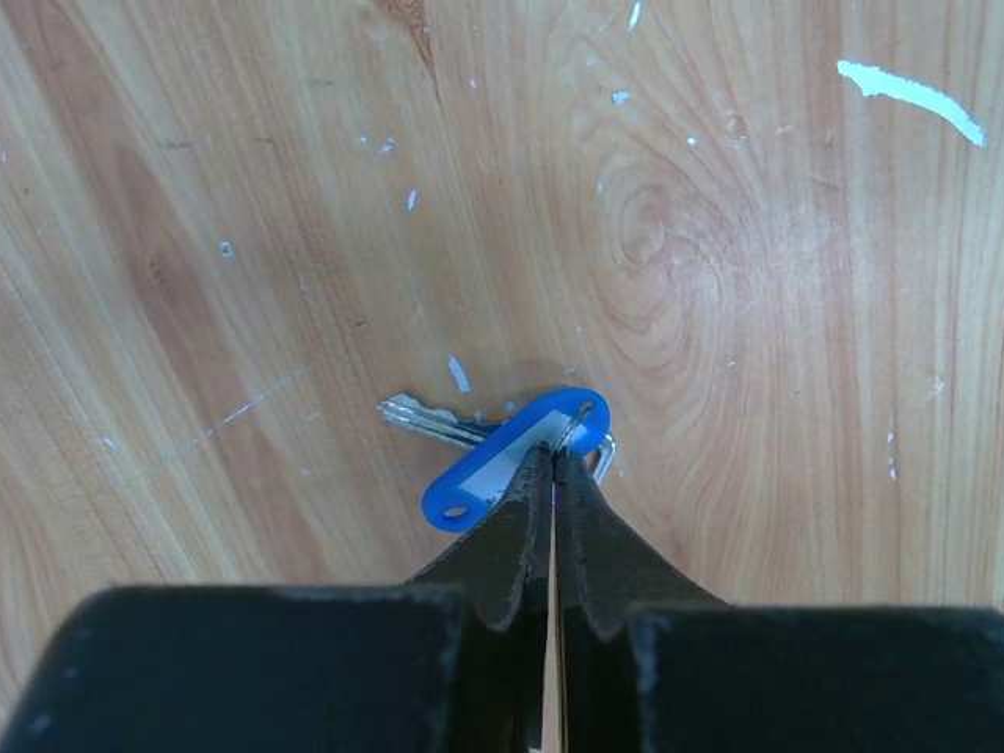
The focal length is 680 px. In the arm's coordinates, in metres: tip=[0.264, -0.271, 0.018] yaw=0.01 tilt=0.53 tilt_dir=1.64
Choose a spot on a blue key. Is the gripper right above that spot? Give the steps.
Blue key: pixel (480, 476)
Going straight down, the gripper lands at: (556, 446)
Error right in the image: about -0.016 m
Error up in the image: about -0.004 m
Image right, in the arm's axes = (cos(yaw), sin(yaw)) = (cos(0.01), sin(0.01)) = (1.000, 0.010)
Image up, in the arm's axes = (-sin(yaw), cos(yaw)) = (-0.010, 1.000)
Move = error right * image right + error up * image up = -0.016 * (1.000, 0.010) + (-0.004) * (-0.010, 1.000) = (-0.016, -0.004) m
Goal = tip + move = (0.264, -0.271) + (-0.016, -0.004) = (0.248, -0.275) m
Length of the move = sqrt((-0.016)^2 + (-0.004)^2) = 0.016 m
Lined up (within 0.02 m)? 0.016 < 0.02, so yes
